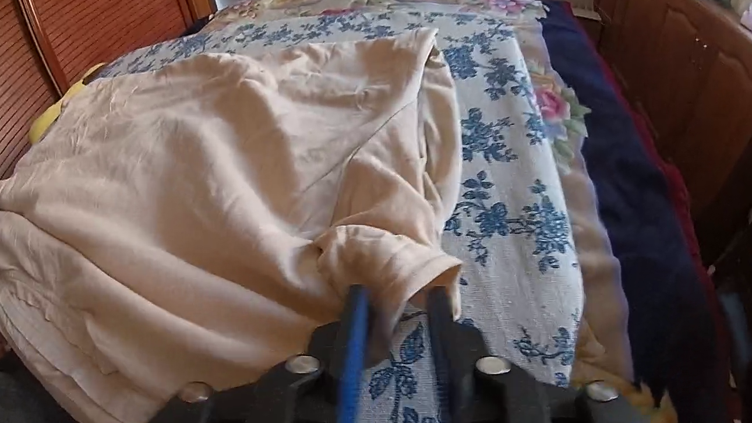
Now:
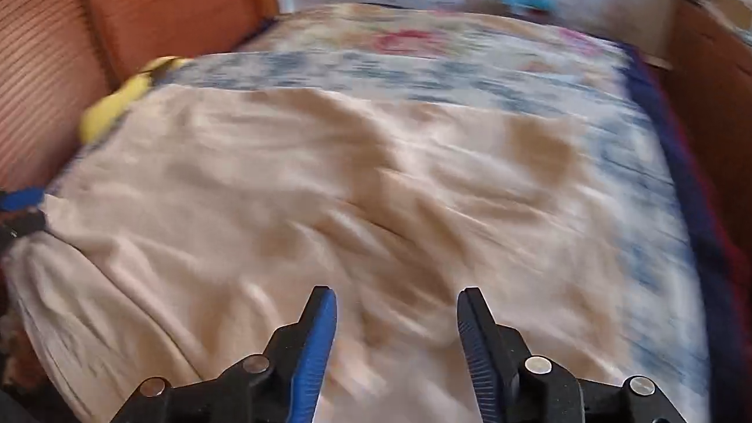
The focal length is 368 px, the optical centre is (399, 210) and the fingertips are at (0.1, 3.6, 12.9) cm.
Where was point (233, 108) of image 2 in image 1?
[147, 84]
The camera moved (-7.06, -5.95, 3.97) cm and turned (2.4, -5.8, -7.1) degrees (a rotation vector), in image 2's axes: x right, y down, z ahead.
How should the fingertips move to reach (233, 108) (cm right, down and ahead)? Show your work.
Match in image 1: (147, 84)
Lens distortion: too large to triangulate
Estimated depth ~ 29.7 cm
Right of the camera ~ -14.9 cm
Down from the camera ~ -9.2 cm
From the fingertips = (right, down, depth) - fingertips = (-14.9, -9.2, 29.7) - (0.1, 3.6, 12.9) = (-15.0, -12.8, 16.8) cm
Would the fingertips close on that exact spot? no
